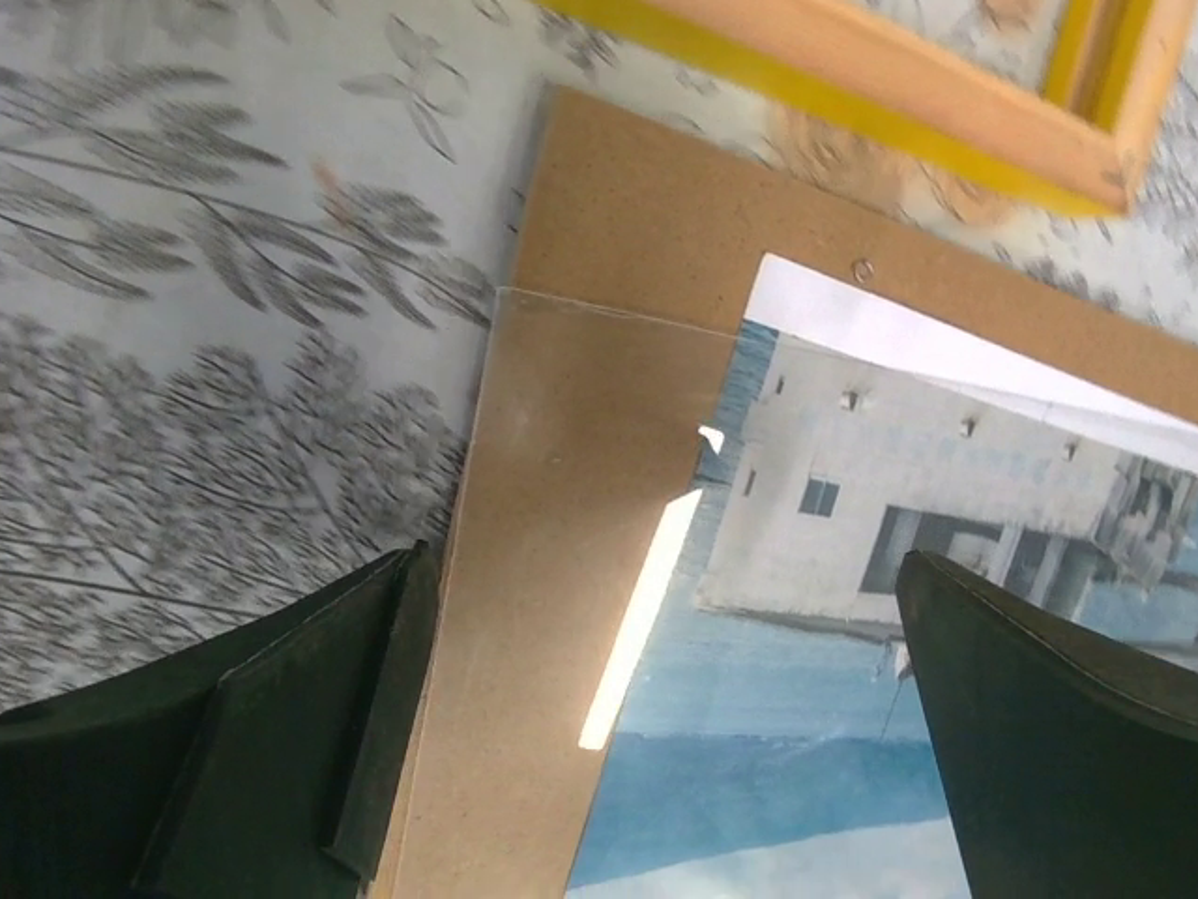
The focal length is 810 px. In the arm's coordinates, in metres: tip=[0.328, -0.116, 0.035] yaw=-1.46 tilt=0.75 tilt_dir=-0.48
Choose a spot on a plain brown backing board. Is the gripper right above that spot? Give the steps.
Plain brown backing board: at (631, 208)
Going straight down, the gripper lands at: (618, 521)
Offset right in the picture ≈ 0.004 m
Offset up in the picture ≈ 0.063 m
Picture right, in the arm's axes = (cos(yaw), sin(yaw)) = (cos(-1.46), sin(-1.46)) = (0.111, -0.994)
Picture up, in the arm's axes = (-sin(yaw), cos(yaw)) = (0.994, 0.111)
Move = offset right · picture right + offset up · picture up = 0.004 · (0.111, -0.994) + 0.063 · (0.994, 0.111) = (0.063, 0.003) m
Target = tip + move = (0.328, -0.116) + (0.063, 0.003) = (0.391, -0.113) m
Length of the move = √(0.063² + 0.003²) = 0.063 m
Lined up (within 0.02 m)? 0.063 ≥ 0.02, so no
